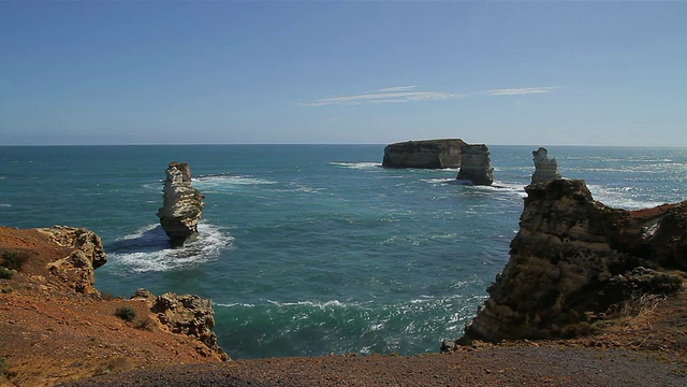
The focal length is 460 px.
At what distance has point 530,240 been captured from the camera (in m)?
17.7

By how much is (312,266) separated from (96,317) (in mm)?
20459

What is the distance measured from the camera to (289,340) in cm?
2294

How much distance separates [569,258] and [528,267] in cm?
153

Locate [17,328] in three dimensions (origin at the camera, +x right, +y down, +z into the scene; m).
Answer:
(-9.09, 3.76, 12.77)

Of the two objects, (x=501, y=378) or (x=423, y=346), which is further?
(x=423, y=346)

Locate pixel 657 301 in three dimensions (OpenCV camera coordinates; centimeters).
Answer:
(914, 314, 1333)

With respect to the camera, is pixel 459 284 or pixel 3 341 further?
pixel 459 284

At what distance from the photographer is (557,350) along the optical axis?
11.6 metres

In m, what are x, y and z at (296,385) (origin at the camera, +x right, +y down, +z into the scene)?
(-1.00, 4.09, 9.78)

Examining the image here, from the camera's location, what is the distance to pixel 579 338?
1297 cm

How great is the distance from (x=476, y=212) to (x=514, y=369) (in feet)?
160

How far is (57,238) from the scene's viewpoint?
71.5 ft

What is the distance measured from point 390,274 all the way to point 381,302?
5.39 metres

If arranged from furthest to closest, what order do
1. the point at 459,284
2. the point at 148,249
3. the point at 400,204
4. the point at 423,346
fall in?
the point at 400,204 > the point at 148,249 > the point at 459,284 > the point at 423,346

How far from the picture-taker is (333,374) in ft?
34.1

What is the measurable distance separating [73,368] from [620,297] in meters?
15.7

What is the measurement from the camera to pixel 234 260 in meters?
35.8

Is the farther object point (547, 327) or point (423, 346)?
point (423, 346)

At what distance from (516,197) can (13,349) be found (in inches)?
2777

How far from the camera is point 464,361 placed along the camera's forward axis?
11203mm

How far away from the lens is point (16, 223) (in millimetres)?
46781

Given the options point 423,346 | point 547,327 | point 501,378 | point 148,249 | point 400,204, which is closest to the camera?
point 501,378
